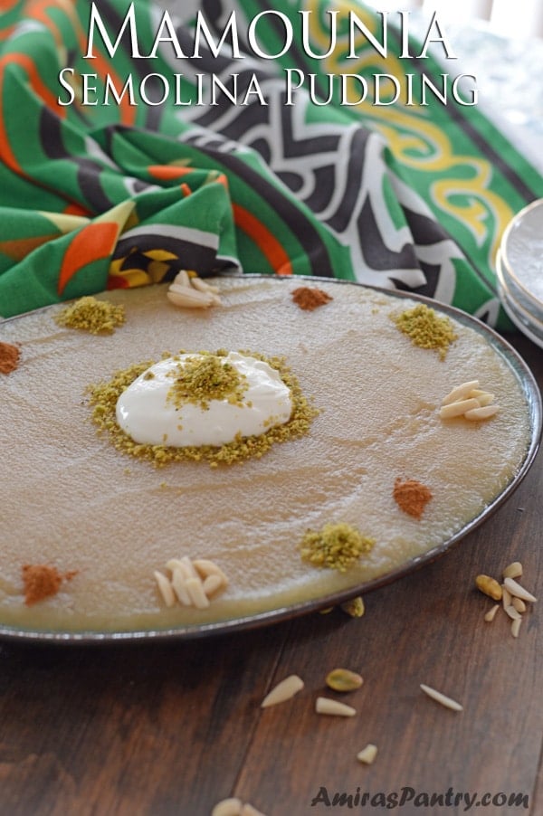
[INFO] the ground pistachio garnish at 201,452 estimated length: 5 inches.
[INFO] physically larger of the cinnamon powder sprinkle at 42,582, the white yogurt dollop: The white yogurt dollop.
